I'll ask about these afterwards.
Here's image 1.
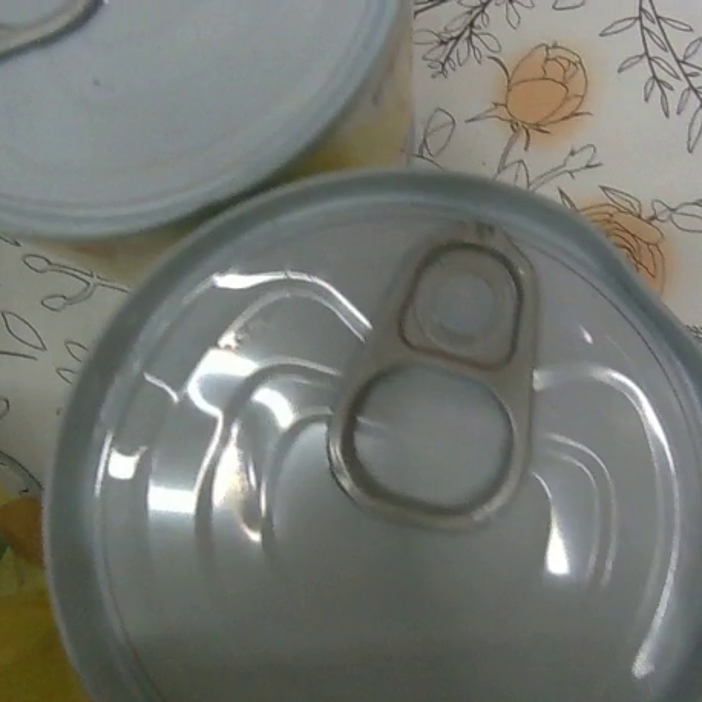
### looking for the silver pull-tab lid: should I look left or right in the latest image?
right

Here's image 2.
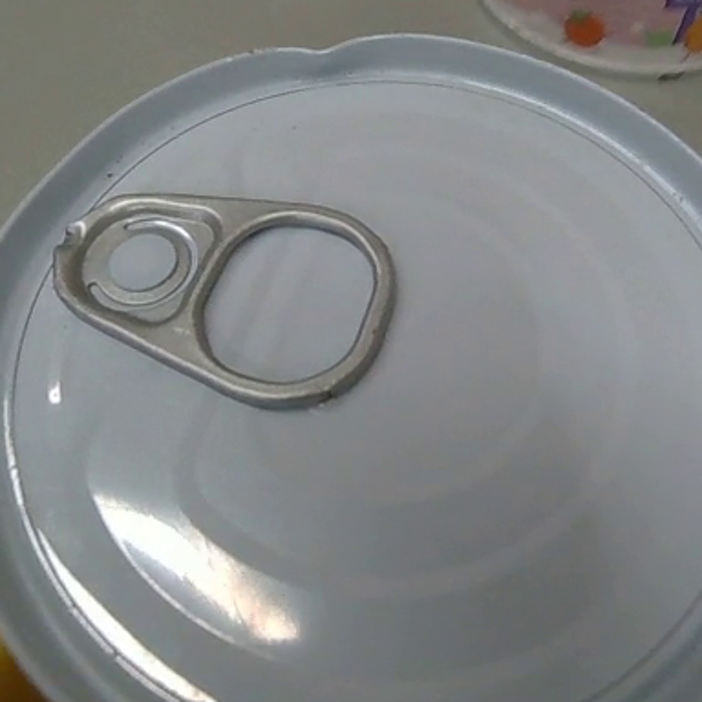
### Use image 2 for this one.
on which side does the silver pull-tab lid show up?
left

